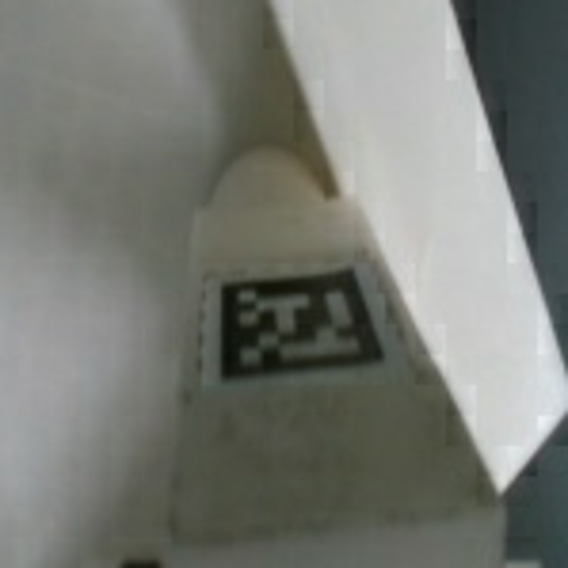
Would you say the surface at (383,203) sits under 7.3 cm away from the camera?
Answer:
No.
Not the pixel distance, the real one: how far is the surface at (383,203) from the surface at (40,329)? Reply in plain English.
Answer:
Approximately 8.0 cm.
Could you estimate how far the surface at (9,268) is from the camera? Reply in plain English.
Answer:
About 13.5 cm.
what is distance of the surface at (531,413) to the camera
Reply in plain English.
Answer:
The surface at (531,413) sits about 12.6 cm away.
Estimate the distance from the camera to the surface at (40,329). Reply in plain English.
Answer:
Looks like 13.8 cm.
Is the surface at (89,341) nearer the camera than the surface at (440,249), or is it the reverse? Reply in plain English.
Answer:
Looks like the surface at (440,249).
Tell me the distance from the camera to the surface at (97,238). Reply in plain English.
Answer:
Approximately 13.6 cm.
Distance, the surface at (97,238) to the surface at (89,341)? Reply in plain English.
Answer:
About 1.4 cm.
